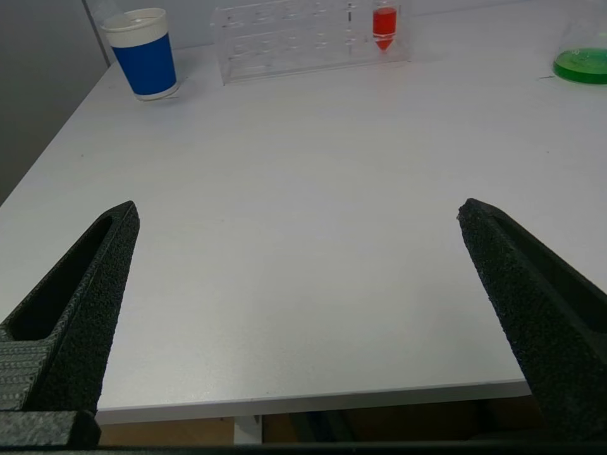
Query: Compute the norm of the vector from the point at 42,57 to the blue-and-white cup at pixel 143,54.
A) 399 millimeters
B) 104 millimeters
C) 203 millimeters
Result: A
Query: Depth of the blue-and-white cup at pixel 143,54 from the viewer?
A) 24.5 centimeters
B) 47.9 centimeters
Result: B
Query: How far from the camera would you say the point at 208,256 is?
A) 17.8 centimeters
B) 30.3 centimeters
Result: B
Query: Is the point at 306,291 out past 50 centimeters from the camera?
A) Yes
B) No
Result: B
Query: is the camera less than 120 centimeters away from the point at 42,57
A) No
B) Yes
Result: B
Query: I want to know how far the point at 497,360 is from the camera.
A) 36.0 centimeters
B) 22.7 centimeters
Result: B
